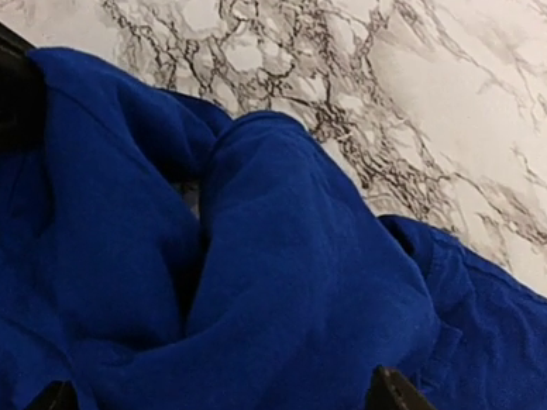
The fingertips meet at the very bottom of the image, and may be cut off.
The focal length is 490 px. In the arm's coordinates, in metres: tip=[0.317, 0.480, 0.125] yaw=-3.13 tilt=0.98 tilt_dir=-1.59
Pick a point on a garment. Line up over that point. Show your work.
Garment: pixel (219, 338)
Going straight down, the gripper lands at: (218, 406)
Error right in the image ~ 0.000 m
Error up in the image ~ 0.014 m
Image right, in the arm's axes = (cos(yaw), sin(yaw)) = (cos(-3.13), sin(-3.13)) = (-1.000, -0.012)
Image up, in the arm's axes = (-sin(yaw), cos(yaw)) = (0.012, -1.000)
Move = error right * image right + error up * image up = 0.000 * (-1.000, -0.012) + 0.014 * (0.012, -1.000) = (0.000, -0.014) m
Target = tip + move = (0.317, 0.480) + (0.000, -0.014) = (0.317, 0.466) m
Length of the move = sqrt(0.000**2 + (-0.014)**2) = 0.014 m
Already lined up (within 0.02 m)? 0.014 < 0.02, so yes
